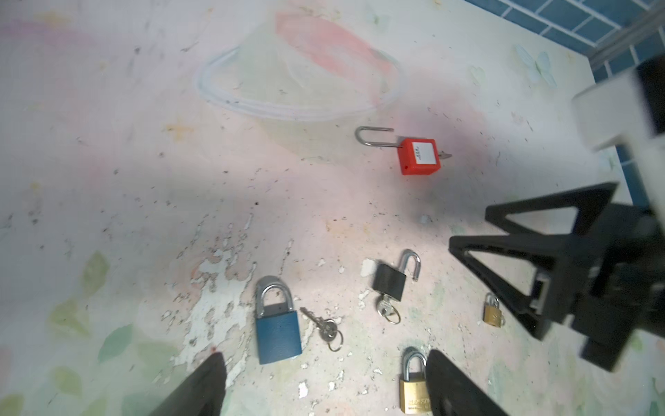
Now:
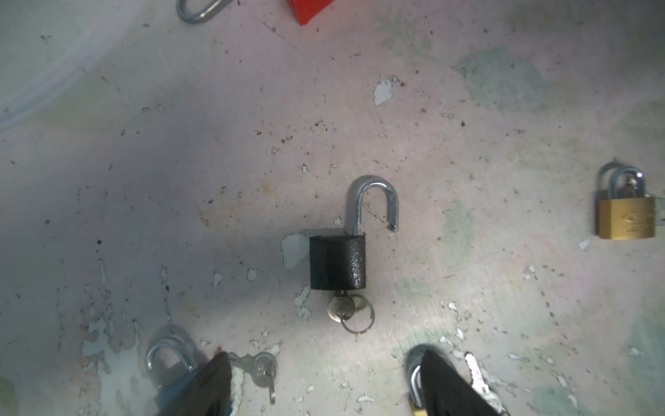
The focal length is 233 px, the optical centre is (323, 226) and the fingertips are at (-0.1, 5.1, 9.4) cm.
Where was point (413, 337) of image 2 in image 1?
[409, 341]
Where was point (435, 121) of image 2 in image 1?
[439, 242]
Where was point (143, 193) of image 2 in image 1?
[300, 194]
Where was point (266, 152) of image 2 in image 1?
[371, 213]
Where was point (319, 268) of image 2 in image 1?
[385, 280]
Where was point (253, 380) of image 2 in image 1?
[319, 335]
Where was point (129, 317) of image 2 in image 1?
[252, 259]
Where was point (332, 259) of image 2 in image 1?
[392, 279]
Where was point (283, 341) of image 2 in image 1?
[345, 317]
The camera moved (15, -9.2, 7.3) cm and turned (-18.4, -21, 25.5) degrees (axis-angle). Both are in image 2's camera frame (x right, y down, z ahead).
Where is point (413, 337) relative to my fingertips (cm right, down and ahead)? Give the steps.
Match in image 1: (409, 341)
Lens distortion: small
Without the rotation = (409, 341) rotated by (18.4, 21, -25.5) degrees = (548, 202)
Disparity in x = 548 - 413 = 135 px
Pixels from centre = 548 - 323 = 225 px
Depth = (focal length · move right - pixels from centre · move ahead) / disparity = (233 · 15 - 225 · 7.3) / 135 = (3495 - 1642.5) / 135 = 1852.5 / 135 = 13.7 cm
Right of the camera ≈ 5.3 cm
Down from the camera ≈ 6.1 cm
From the fingertips = (right, down, depth) - fingertips = (5.3, 6.1, 13.7) - (-0.1, 5.1, 9.4) = (5.4, 1.0, 4.3) cm
If I closed now, would that point be between the fingertips? no
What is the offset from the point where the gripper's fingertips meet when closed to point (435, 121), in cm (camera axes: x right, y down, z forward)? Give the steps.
Match in image 1: (439, 242)
Lens distortion: small
Without the rotation = (439, 242) rotated by (18.4, 21, -25.5) degrees = (564, 60)
Disparity in x = 564 - 435 = 129 px
Pixels from centre = 564 - 323 = 241 px
Depth = (focal length · move right - pixels from centre · move ahead) / disparity = (233 · 15 - 241 · 7.3) / 129 = (3495 - 1759.3) / 129 = 1735.7 / 129 = 13.5 cm
Right of the camera ≈ 6.5 cm
Down from the camera ≈ -5.7 cm
From the fingertips = (right, down, depth) - fingertips = (6.5, -5.7, 13.5) - (-0.1, 5.1, 9.4) = (6.6, -10.8, 4.1) cm
If I closed now, would that point be between the fingertips? no
